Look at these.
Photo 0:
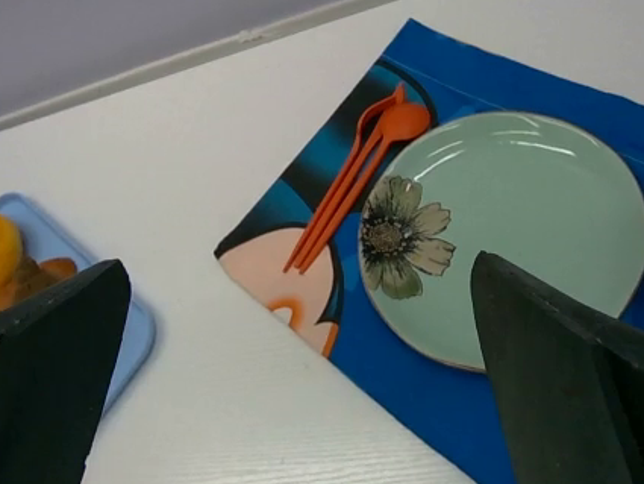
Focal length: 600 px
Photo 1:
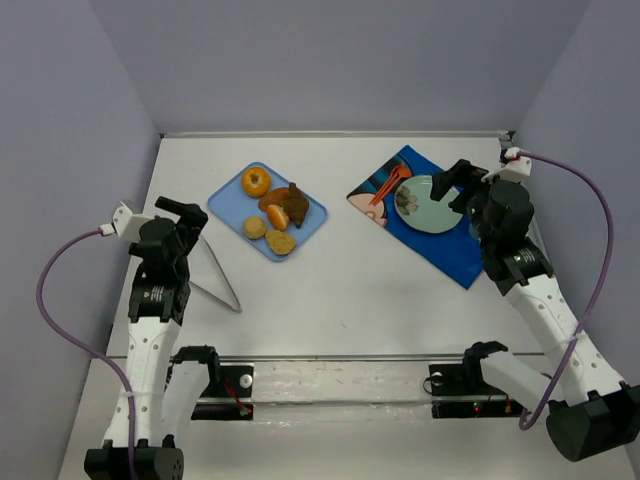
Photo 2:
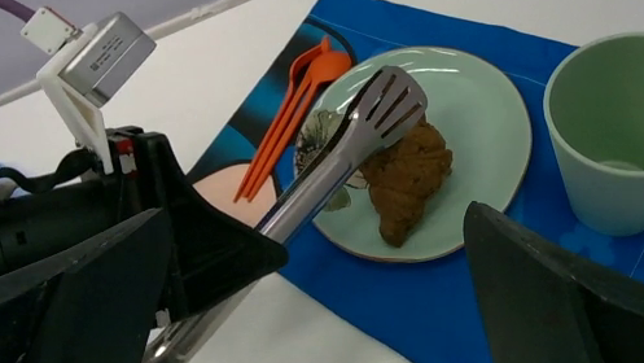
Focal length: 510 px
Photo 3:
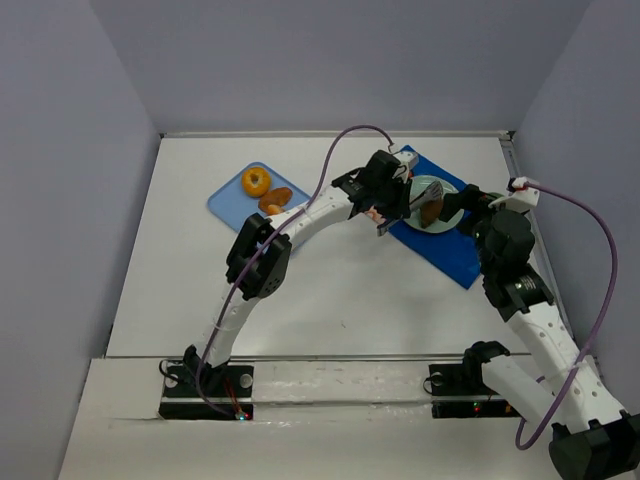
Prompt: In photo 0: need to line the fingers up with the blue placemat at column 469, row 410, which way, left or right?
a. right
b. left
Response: a.

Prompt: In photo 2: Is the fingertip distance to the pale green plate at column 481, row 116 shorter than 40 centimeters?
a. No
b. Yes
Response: b.

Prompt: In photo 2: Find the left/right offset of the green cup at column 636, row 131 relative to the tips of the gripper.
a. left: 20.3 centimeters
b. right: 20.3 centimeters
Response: b.

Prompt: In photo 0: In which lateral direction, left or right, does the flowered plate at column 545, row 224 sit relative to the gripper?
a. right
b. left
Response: a.

